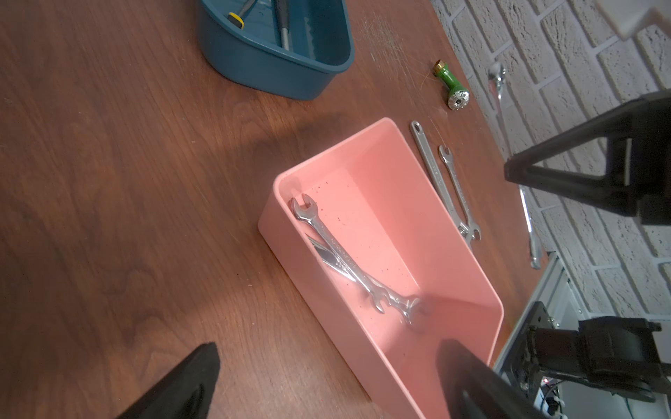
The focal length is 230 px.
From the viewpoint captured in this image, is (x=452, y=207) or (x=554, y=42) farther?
(x=554, y=42)

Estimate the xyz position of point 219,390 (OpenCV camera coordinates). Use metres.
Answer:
(-0.085, 0.127, 0.176)

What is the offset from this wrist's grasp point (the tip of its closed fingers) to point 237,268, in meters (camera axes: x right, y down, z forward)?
(-0.083, -0.004, 0.109)

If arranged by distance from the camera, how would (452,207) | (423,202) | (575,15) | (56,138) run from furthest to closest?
1. (575,15)
2. (452,207)
3. (423,202)
4. (56,138)

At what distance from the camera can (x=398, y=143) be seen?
0.245 meters

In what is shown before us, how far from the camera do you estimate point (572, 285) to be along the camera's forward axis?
0.616 meters

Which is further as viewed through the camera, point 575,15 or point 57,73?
point 575,15

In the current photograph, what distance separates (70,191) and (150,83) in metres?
0.106

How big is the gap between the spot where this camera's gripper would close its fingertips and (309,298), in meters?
0.120

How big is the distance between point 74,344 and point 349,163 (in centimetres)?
26.5

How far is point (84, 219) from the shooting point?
0.535 feet

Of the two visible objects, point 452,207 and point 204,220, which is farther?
point 452,207

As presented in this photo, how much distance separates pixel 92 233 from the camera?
16.4 cm

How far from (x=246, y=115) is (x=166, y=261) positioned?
0.151 metres

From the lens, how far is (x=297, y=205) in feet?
0.796

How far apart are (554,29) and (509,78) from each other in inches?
4.11

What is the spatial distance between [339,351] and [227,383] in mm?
99

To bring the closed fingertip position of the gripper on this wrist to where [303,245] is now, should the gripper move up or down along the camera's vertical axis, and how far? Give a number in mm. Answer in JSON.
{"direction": "up", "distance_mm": 29}

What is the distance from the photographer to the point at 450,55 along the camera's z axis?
57.5cm

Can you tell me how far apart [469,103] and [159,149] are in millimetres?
628

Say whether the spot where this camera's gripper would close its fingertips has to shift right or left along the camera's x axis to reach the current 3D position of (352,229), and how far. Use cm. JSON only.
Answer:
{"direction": "right", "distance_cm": 2.4}

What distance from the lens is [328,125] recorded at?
302 millimetres

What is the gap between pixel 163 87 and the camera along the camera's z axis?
0.697ft

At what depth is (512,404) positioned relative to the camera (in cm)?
6.1

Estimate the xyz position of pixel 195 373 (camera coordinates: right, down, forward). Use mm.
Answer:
(-44, 49, 75)

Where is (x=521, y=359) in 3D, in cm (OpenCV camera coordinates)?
(31.3, 22.9, 38.5)

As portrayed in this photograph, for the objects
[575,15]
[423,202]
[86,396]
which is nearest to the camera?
[86,396]
